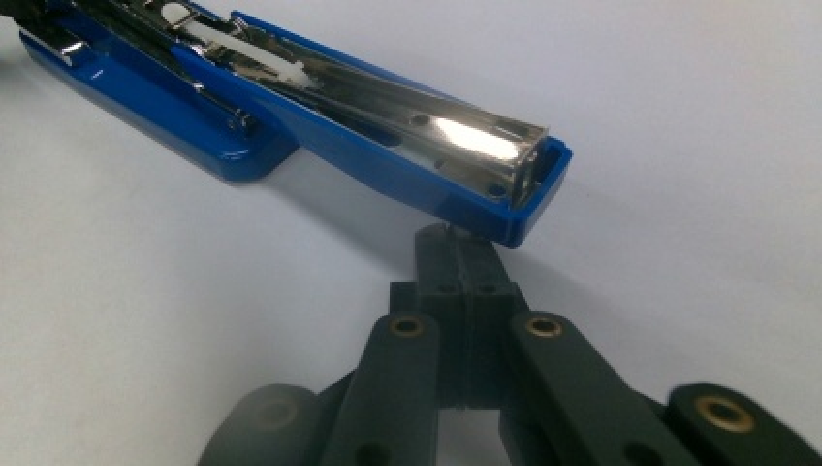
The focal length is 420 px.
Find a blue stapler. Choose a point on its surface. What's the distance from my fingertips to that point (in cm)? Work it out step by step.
Where the fingertips would meet: at (443, 257), depth ≈ 11.2 cm
Blue stapler: at (241, 92), depth ≈ 11.5 cm
Ahead = object depth - fingertip depth = 11.5 - 11.2 = 0.3 cm
Right of the fingertips ≈ -5.5 cm
Down from the fingertips ≈ -4.5 cm
Straight-line distance = √(ahead² + right² + down²) = √(0.3² + (-5.5)² + (-4.5)²) = 7.1 cm
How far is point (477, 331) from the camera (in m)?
0.07
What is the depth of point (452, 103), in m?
0.10
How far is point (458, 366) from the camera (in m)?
0.07
